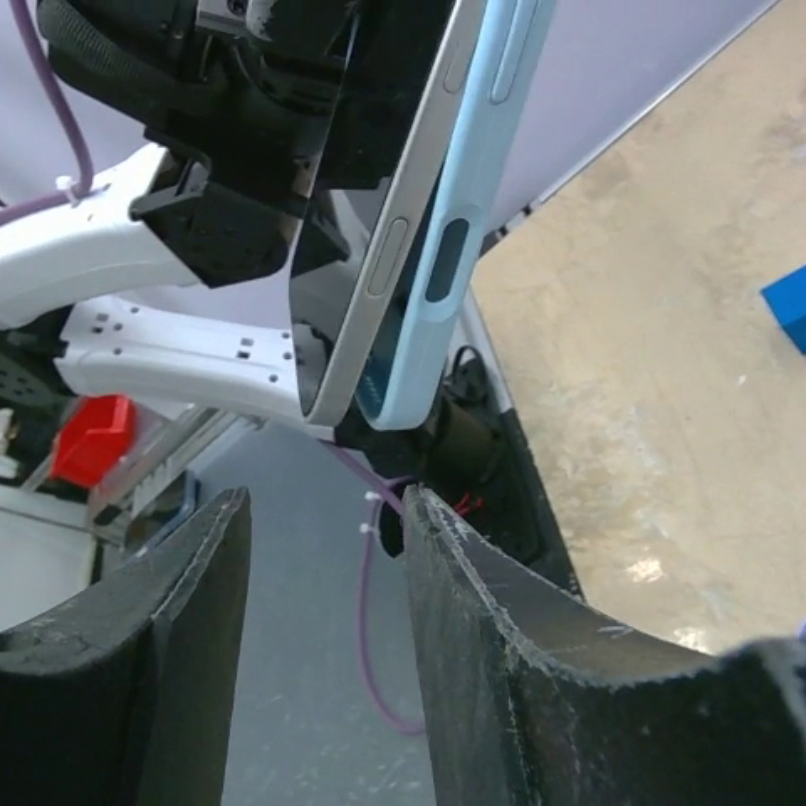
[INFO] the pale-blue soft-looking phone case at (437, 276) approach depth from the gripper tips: 35 mm
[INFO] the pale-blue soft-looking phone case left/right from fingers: 23 mm right
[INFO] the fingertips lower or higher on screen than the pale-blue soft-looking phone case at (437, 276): lower
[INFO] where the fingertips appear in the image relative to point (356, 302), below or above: below
